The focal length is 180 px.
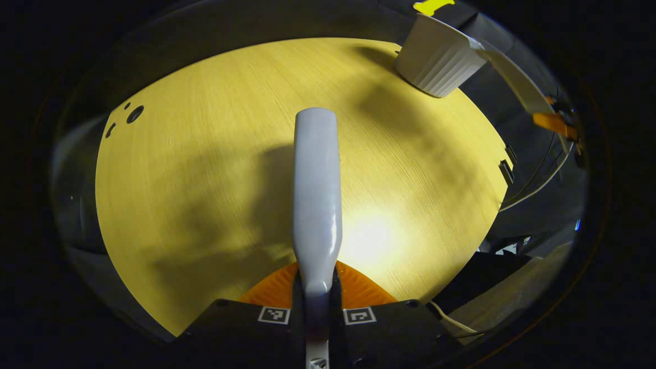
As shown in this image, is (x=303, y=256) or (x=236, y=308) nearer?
(x=236, y=308)

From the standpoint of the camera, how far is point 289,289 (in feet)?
0.28

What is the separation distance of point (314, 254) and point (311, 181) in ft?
0.16

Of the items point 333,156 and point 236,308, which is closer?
point 236,308

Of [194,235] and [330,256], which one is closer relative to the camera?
[330,256]

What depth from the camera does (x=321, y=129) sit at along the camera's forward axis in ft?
0.40

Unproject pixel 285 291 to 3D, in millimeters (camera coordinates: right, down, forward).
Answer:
(-24, 71, 84)

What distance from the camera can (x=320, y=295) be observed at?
0.08 meters

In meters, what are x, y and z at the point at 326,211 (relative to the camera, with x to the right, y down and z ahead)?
(-0.001, 0.018, 0.103)

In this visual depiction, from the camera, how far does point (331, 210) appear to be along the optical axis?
10.4cm

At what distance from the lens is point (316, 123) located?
0.12 meters

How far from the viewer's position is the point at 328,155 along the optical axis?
115 mm

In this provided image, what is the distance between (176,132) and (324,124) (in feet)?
0.79

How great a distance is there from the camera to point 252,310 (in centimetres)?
5.9

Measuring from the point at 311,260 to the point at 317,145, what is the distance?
8.3 centimetres

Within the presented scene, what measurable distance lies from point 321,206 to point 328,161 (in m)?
0.03

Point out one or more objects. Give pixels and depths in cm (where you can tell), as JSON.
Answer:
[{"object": "broom", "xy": [317, 201], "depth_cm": 10.5}, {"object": "desktop", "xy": [196, 162]}]

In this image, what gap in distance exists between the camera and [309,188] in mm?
107
